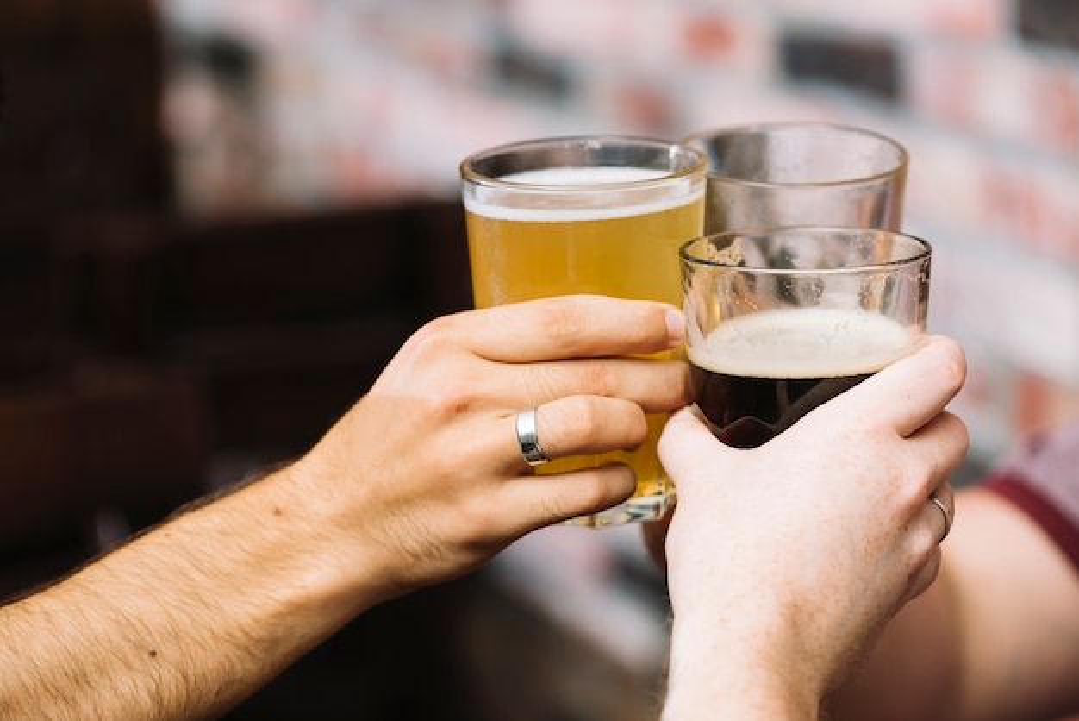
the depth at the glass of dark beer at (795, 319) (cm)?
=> Somewhere near 81.0 cm.
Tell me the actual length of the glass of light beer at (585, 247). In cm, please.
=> I'd say 13.5 cm.
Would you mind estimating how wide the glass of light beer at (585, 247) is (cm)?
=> 8.1 cm
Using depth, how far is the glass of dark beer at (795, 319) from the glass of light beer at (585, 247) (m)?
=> Roughly 0.077 m in a straight line.
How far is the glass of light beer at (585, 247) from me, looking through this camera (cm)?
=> I'd say 82.7 cm.
